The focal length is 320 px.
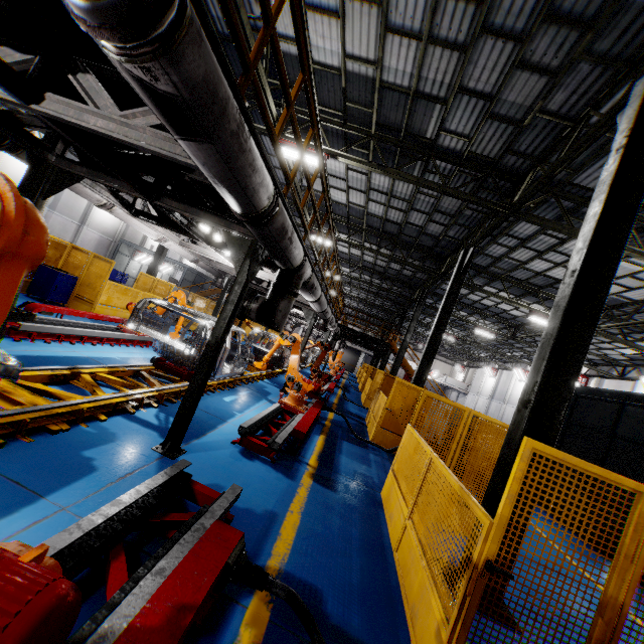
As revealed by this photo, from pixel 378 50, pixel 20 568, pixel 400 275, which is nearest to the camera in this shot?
pixel 20 568

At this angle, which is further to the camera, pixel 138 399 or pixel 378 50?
pixel 378 50

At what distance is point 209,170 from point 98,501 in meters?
3.37

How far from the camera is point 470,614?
2553 millimetres

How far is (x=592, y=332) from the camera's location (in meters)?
4.40

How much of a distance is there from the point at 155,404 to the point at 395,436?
23.9 feet

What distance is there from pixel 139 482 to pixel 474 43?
9.65m

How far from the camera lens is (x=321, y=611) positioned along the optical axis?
303 centimetres

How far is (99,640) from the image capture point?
68.3 inches

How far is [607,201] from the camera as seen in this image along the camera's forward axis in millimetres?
4586

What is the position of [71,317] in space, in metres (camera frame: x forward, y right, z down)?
(10.66, -8.28, -0.15)

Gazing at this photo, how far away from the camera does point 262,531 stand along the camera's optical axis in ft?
12.5

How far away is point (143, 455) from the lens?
14.4 ft

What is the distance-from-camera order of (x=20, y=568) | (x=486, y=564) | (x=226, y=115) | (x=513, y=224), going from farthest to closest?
(x=513, y=224) > (x=486, y=564) > (x=226, y=115) > (x=20, y=568)

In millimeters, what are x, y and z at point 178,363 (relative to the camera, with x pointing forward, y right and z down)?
(8289, -3691, 1075)

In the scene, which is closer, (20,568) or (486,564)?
(20,568)

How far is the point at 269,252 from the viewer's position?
4508 millimetres

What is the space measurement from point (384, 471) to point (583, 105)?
9.36 m

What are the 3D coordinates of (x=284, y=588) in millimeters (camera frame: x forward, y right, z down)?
(2400, -281, 1984)

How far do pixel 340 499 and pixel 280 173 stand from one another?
14526 mm

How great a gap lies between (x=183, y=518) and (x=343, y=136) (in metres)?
11.6

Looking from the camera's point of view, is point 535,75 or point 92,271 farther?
point 92,271

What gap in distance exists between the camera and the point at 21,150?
512cm
